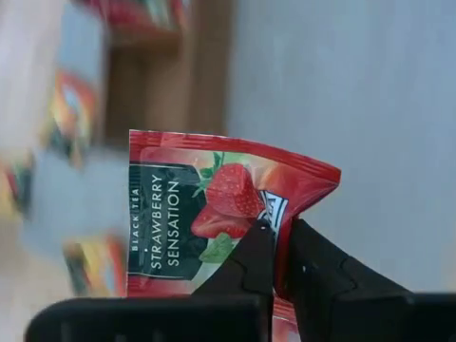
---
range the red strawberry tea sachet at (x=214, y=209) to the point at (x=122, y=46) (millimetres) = 230
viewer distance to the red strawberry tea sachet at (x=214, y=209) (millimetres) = 108
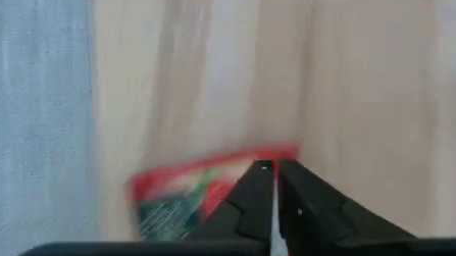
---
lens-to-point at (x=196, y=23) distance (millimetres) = 161
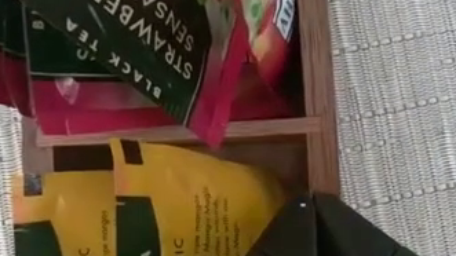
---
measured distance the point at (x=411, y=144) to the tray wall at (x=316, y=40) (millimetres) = 59
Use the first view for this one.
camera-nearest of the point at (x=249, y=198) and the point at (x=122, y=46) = point at (x=249, y=198)
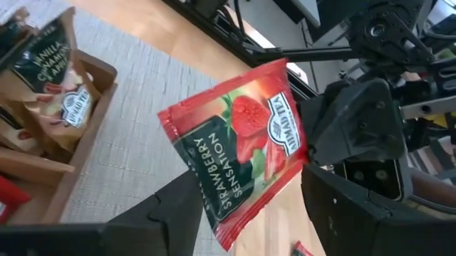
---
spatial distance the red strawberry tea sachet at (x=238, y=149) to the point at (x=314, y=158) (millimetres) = 57
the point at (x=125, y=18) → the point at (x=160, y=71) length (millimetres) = 90
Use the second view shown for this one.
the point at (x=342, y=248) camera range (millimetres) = 55
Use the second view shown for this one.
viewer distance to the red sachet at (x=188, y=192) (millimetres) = 154
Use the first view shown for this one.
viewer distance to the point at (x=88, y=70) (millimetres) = 301
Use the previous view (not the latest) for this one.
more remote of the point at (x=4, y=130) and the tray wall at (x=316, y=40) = point at (x=4, y=130)
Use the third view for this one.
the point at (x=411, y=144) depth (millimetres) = 144
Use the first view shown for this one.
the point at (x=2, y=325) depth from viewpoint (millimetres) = 343
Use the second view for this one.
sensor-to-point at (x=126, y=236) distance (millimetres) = 152
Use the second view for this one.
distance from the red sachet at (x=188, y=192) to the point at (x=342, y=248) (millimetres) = 106
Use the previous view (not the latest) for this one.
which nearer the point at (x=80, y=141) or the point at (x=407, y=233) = point at (x=80, y=141)
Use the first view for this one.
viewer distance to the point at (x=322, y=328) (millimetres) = 64
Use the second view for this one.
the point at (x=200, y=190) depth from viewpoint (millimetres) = 154
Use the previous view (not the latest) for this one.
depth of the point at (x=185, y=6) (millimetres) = 95
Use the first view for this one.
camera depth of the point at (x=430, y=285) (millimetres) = 164
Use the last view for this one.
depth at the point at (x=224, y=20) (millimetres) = 448
